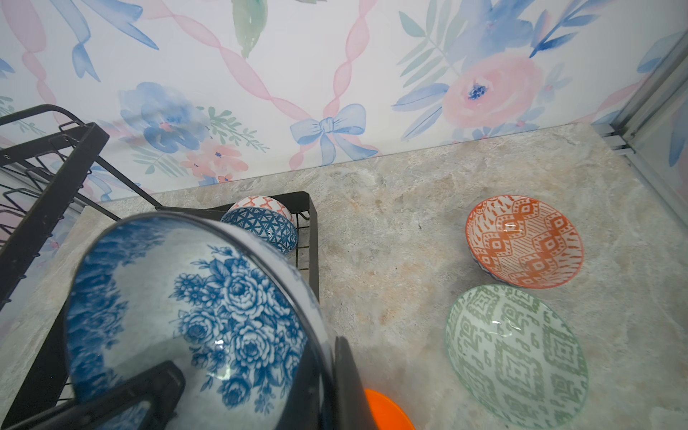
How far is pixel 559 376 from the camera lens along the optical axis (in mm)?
236

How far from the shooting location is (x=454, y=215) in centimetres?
38.2

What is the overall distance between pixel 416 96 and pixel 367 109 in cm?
8.3

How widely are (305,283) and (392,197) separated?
1.221 ft

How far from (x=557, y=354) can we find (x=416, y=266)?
0.163 meters

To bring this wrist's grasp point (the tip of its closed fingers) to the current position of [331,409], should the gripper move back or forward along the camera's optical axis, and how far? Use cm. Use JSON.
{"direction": "back", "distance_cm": 3.2}

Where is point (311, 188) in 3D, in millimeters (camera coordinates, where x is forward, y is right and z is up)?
(480, -29, 51)

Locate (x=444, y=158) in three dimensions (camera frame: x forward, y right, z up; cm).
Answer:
(44.3, 22.0, 9.9)

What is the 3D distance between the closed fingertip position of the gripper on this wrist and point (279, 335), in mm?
38

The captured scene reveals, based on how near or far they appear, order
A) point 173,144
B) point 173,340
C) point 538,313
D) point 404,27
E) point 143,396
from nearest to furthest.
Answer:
point 143,396 → point 173,340 → point 538,313 → point 404,27 → point 173,144

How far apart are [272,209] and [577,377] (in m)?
0.358

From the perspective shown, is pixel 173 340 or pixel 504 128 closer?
pixel 173 340

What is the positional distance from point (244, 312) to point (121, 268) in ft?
0.195

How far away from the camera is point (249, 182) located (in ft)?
1.743

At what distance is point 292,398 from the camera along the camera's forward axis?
2.44 inches

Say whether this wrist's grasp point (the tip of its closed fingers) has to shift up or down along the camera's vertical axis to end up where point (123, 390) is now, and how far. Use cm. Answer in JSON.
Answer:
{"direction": "down", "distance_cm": 2.1}

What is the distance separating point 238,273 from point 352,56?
1.155ft

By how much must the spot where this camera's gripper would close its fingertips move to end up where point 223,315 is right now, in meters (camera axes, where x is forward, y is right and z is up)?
(0.039, -0.055, -0.001)

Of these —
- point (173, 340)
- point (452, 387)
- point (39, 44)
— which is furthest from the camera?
point (39, 44)

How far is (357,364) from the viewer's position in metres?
0.309

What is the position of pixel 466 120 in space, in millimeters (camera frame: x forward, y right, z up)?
(433, 254, 161)

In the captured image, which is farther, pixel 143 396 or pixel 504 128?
pixel 504 128

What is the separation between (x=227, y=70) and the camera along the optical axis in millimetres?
378

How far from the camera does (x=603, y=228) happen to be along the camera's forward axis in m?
0.324

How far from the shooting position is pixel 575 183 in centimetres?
36.4

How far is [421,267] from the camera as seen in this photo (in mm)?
352

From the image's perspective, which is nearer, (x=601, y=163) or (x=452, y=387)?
(x=452, y=387)
